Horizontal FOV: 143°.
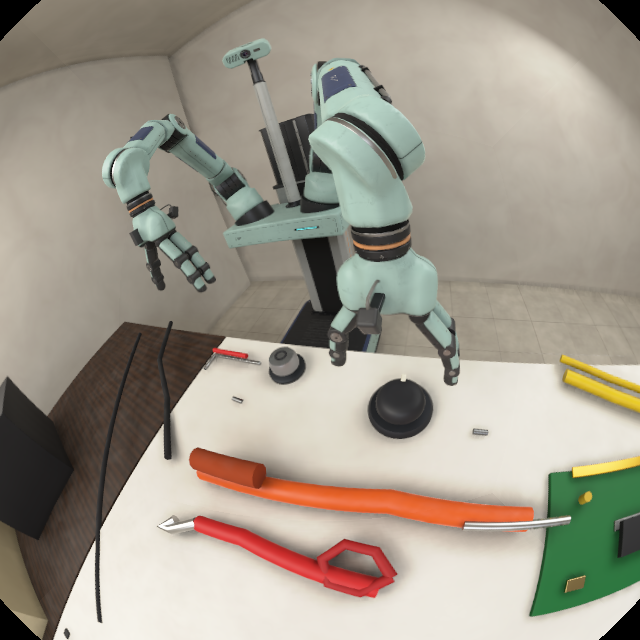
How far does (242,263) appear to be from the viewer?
255.8 cm

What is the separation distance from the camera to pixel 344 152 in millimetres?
155

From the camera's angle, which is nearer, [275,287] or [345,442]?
[345,442]

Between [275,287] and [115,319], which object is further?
[275,287]

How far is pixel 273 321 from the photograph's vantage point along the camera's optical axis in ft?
6.630

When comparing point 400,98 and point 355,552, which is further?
point 400,98

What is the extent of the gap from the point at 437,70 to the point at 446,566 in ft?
6.656

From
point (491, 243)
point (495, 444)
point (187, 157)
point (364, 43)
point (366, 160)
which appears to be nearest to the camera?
point (366, 160)

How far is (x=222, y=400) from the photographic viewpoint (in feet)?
1.631

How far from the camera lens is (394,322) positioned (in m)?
1.678

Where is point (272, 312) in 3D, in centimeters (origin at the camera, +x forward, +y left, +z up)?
(212.4, 39.9, 6.3)

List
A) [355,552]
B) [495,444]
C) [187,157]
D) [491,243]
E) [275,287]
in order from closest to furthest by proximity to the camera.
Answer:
[355,552] → [495,444] → [187,157] → [491,243] → [275,287]

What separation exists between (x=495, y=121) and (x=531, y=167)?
0.384 metres

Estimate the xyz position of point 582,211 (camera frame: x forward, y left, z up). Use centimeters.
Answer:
(101.0, -188.2, 77.8)

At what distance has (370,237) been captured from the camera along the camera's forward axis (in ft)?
0.712

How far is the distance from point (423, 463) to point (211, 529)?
1.079ft

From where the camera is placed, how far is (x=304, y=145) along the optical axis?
0.889 meters

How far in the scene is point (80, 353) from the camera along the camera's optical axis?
1.081 meters

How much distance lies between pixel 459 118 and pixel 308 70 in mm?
1036

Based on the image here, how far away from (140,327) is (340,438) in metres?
1.084

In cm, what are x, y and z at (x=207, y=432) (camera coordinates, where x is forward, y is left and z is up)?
(43.9, 22.3, -22.3)

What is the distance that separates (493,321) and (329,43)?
216.0cm

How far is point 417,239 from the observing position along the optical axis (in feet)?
5.781
